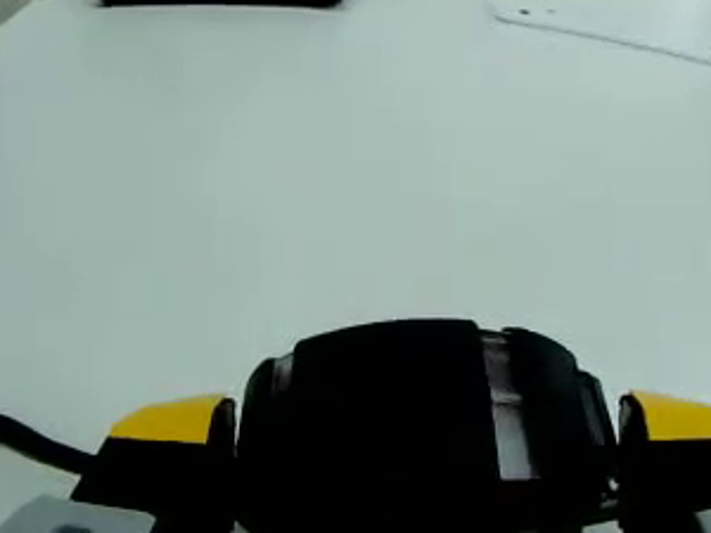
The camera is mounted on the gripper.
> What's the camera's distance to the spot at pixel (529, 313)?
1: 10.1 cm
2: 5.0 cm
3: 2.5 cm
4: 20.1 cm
4
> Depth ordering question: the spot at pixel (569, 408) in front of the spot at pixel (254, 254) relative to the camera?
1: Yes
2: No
1
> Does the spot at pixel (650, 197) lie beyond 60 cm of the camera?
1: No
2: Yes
1
